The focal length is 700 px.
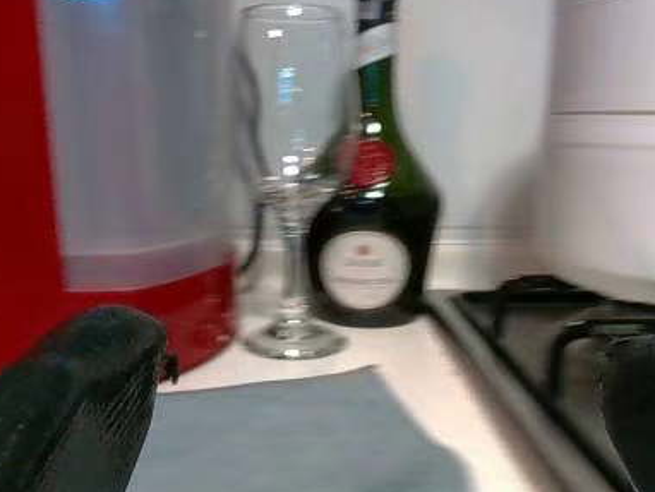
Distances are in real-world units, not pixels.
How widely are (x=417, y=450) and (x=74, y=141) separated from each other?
21.0cm

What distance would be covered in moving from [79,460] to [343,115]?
1.262ft

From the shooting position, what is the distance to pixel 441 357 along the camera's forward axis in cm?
40.7

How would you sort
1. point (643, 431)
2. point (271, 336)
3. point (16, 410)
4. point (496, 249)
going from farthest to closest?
1. point (496, 249)
2. point (271, 336)
3. point (643, 431)
4. point (16, 410)

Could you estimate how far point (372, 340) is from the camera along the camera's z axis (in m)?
0.440

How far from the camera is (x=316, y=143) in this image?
0.423 m

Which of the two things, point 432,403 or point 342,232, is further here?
point 342,232

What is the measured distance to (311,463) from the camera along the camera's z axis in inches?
10.10

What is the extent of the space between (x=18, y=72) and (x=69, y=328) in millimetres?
273

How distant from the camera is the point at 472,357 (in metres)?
0.391

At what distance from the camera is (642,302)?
358 millimetres

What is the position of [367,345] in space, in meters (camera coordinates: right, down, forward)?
(0.025, 0.062, 0.429)

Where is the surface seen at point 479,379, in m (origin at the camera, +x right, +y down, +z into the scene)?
(0.082, 0.072, 0.368)

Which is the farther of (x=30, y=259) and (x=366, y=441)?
(x=30, y=259)

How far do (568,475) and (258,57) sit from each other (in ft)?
0.933

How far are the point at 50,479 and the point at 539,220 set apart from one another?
0.387 metres

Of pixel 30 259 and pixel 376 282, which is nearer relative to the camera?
pixel 30 259

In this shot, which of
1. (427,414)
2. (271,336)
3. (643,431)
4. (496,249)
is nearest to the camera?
(643,431)

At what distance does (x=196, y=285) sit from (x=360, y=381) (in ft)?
0.343

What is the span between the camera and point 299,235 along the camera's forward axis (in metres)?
0.416

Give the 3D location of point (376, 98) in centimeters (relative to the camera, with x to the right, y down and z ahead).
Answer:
(3.2, -9.6, 45.8)

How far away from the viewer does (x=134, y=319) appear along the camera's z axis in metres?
0.092

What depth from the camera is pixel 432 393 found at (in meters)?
0.348
